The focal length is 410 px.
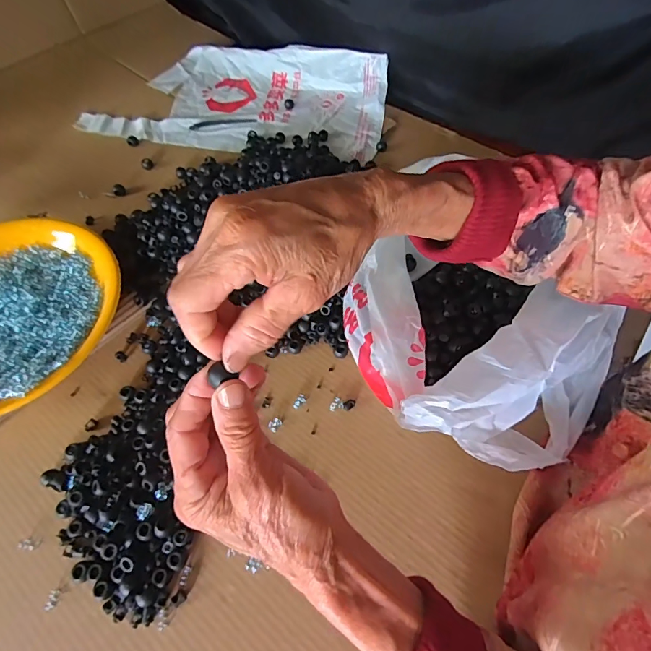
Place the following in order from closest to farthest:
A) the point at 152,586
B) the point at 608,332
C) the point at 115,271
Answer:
the point at 152,586 < the point at 608,332 < the point at 115,271

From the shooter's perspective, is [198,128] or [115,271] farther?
[198,128]

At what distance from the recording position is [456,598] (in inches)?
12.82

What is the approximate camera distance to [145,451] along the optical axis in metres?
0.373

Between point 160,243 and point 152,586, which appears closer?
point 152,586

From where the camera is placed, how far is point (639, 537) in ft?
0.764

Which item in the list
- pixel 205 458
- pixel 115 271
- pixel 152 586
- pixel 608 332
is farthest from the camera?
pixel 115 271

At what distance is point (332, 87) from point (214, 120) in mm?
203

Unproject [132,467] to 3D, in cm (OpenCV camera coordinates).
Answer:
(-17.4, 12.8, 36.5)

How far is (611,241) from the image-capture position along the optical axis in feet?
0.913

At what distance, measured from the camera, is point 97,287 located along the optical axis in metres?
0.443

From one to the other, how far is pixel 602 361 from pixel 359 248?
0.954 feet

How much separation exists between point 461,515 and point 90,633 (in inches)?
12.28

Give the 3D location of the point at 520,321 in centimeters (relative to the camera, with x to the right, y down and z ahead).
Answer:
(15.7, -0.4, 33.1)

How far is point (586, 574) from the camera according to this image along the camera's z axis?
25.2cm

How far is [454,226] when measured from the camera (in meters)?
0.253

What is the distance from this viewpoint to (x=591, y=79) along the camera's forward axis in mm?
496

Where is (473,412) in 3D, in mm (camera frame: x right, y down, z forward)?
(102, 60, 284)

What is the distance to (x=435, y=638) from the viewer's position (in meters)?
0.225

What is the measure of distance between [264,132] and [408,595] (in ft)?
2.010

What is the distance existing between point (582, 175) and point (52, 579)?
50.0cm

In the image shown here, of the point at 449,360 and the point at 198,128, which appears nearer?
the point at 449,360

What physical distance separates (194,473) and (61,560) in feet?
0.785
